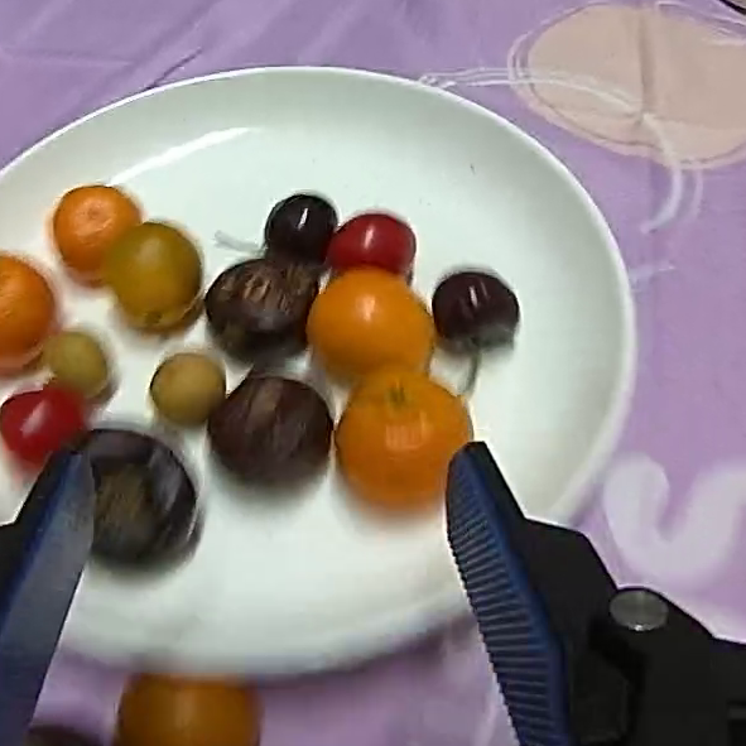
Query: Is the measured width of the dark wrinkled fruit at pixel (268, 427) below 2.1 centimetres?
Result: No.
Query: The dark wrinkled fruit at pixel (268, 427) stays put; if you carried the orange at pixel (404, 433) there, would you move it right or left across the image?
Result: left
